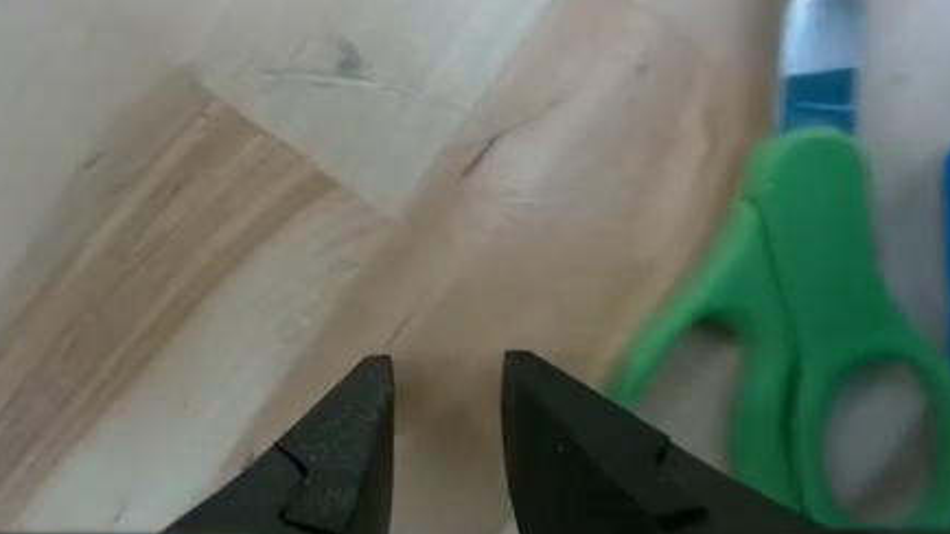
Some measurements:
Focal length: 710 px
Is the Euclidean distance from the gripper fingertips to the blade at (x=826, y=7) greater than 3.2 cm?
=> Yes.
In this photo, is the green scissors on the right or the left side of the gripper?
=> Right.
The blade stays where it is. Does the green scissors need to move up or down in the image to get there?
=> Up.
